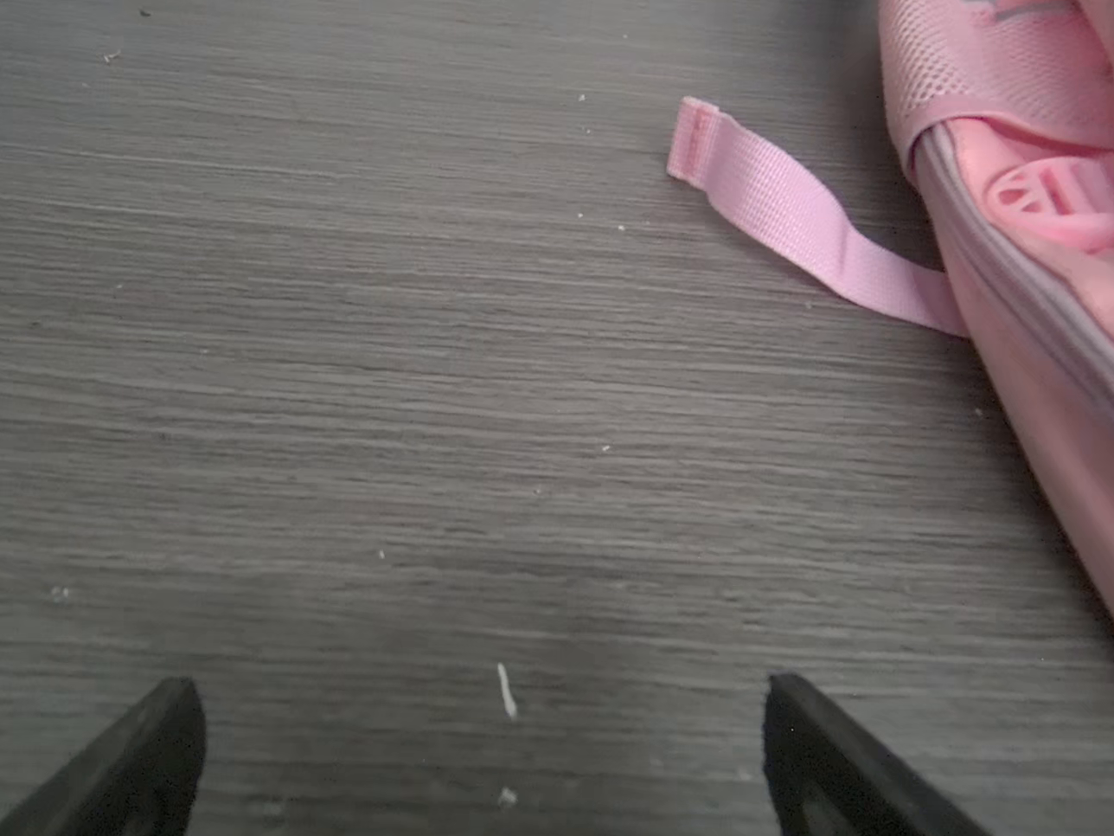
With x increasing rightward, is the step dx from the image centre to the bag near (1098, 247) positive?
yes
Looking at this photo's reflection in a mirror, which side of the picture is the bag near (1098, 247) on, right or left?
left
